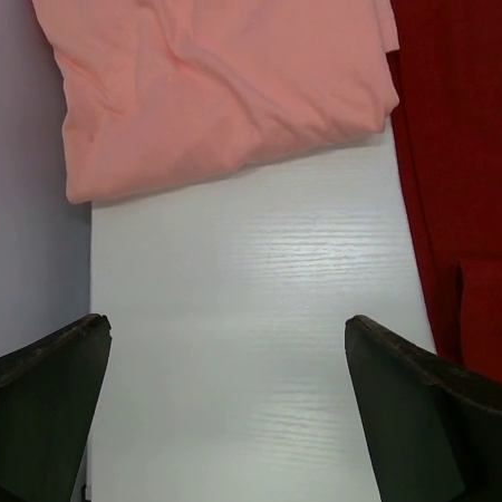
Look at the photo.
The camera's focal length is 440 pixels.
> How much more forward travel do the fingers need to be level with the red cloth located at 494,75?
Looks like 191 millimeters.
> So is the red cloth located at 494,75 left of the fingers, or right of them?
Right for the red cloth located at 494,75.
